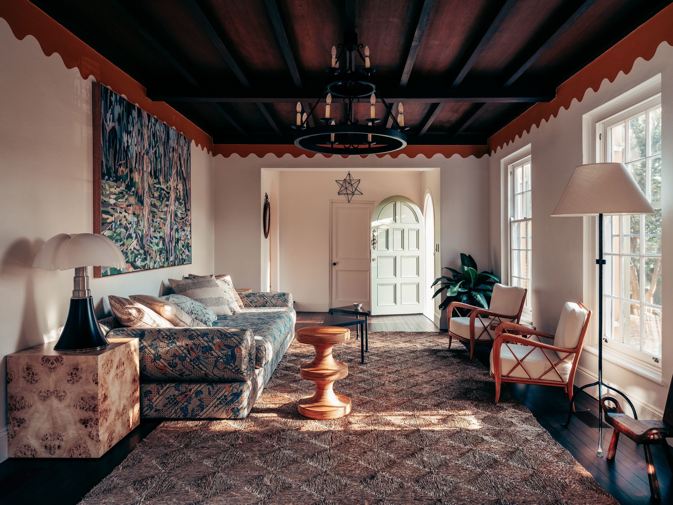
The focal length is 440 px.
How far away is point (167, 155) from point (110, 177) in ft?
3.85

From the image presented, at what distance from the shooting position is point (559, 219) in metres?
4.18

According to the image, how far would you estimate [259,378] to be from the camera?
3565mm

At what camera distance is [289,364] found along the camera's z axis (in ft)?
15.2

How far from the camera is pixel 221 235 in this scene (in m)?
6.48

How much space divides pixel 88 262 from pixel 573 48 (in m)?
3.97

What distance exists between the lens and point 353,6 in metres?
2.87

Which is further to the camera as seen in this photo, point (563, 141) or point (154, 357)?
point (563, 141)

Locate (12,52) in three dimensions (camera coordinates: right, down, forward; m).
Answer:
(-1.90, -1.18, 2.64)

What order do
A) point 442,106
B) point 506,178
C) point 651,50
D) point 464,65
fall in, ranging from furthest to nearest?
point 506,178 → point 442,106 → point 464,65 → point 651,50

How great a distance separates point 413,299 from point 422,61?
493 centimetres

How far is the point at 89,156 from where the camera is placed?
11.1 ft

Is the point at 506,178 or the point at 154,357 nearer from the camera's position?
the point at 154,357

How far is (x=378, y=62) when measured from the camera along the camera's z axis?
12.9 feet

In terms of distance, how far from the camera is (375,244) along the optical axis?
7.78m

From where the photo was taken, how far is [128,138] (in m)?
3.89

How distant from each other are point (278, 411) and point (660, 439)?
7.87ft

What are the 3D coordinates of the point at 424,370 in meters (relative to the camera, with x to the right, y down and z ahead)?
(0.89, 1.19, 4.44)

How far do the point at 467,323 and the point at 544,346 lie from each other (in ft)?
5.23

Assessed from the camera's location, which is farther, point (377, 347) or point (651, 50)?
point (377, 347)

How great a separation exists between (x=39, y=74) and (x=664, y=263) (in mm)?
4196

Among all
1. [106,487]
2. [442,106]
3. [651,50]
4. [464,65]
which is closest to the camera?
[106,487]

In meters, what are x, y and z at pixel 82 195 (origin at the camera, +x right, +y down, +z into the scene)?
(-1.88, -0.42, 3.31)
